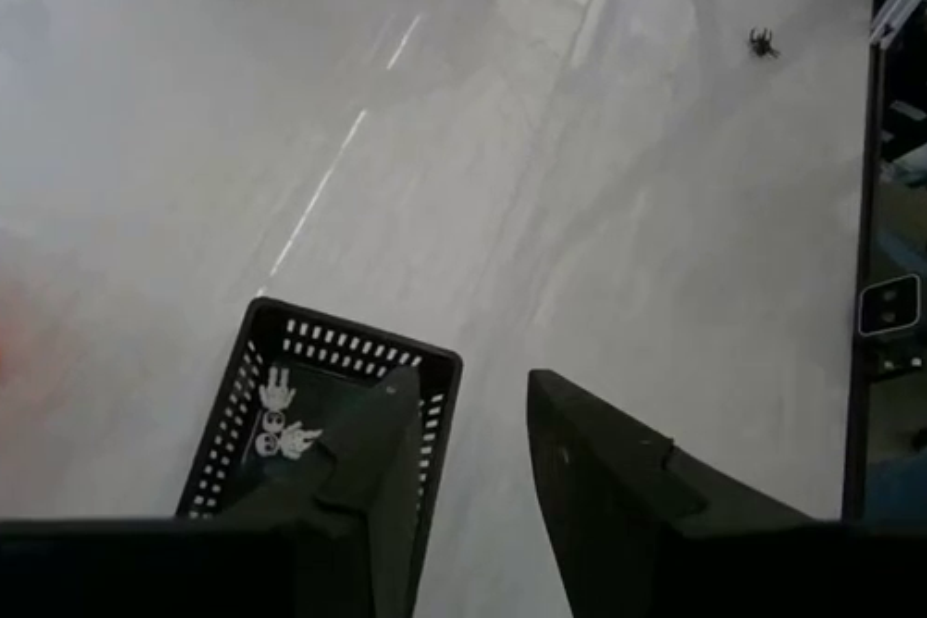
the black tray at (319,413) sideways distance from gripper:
left: 0.068 m
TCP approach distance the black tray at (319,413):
0.193 m
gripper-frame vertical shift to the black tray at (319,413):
down: 0.122 m
